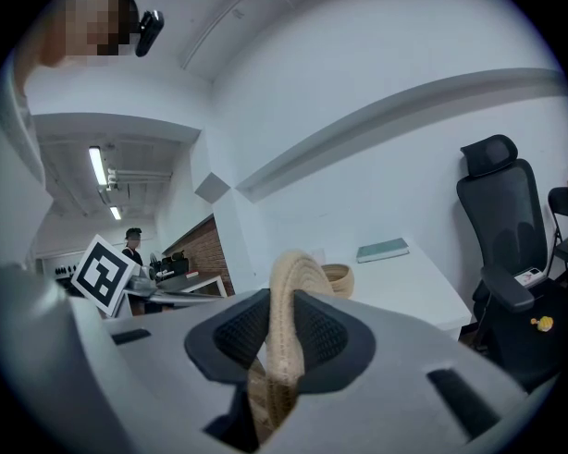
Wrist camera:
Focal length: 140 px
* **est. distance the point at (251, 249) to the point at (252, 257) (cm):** 6.7
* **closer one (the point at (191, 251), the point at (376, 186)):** point at (376, 186)
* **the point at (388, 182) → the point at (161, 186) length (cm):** 494.7
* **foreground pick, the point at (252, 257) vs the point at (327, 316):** point at (327, 316)
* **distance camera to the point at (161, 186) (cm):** 317.4
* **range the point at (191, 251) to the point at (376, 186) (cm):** 298.4
